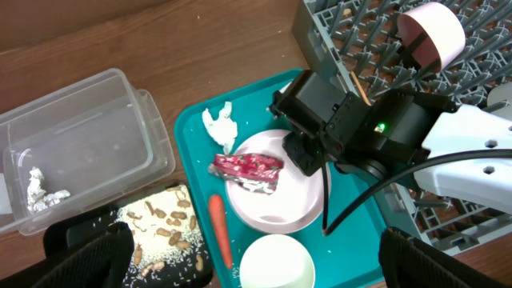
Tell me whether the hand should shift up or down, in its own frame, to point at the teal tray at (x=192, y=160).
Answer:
Down
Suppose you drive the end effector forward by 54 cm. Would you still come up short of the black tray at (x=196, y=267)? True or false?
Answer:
False
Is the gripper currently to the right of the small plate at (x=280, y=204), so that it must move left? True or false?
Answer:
False
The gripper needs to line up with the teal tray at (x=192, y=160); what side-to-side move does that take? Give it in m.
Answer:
Left: 0.124 m
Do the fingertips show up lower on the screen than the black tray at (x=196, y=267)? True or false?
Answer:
False
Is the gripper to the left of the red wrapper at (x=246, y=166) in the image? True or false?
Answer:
False
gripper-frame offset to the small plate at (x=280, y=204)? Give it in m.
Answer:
Right: 0.042 m, down: 0.234 m and forward: 0.307 m
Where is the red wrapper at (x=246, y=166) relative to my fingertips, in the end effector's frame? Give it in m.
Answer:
Left: 0.020 m, down: 0.162 m and forward: 0.320 m
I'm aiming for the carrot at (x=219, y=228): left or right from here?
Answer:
Left
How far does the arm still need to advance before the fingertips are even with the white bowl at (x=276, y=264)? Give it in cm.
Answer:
22.2 cm
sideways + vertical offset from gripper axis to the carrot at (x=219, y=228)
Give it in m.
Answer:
Left: 0.066 m and down: 0.259 m
